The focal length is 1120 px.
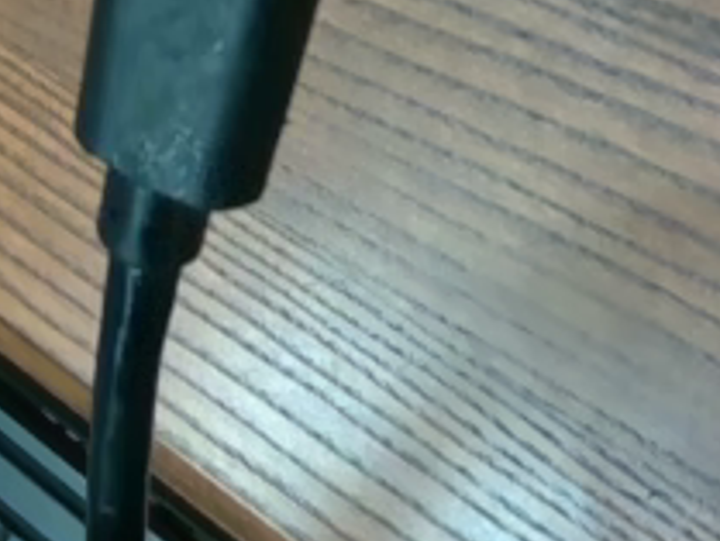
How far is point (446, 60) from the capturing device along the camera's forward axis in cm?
25.7

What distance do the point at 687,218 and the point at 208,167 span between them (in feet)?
0.602

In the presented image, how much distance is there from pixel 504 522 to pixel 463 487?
12 millimetres

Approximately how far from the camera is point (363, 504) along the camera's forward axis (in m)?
0.295

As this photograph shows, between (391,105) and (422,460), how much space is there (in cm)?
8.8

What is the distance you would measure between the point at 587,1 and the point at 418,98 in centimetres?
4.1

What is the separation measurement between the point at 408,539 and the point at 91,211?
0.390ft

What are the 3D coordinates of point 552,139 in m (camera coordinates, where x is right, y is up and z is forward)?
(0.040, 0.029, 0.255)

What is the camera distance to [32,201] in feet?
1.001

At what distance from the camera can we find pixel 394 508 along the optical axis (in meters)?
0.292

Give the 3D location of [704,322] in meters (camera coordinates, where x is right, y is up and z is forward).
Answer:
(0.071, -0.011, 0.255)

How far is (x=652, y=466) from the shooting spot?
0.267m

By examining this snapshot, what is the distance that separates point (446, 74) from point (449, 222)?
0.112ft

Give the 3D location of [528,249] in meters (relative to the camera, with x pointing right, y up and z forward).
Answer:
(0.036, 0.005, 0.263)

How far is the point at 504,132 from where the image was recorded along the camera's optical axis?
0.846 ft

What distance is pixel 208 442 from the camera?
30.6cm

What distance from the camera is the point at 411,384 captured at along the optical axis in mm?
281

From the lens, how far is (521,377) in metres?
0.272
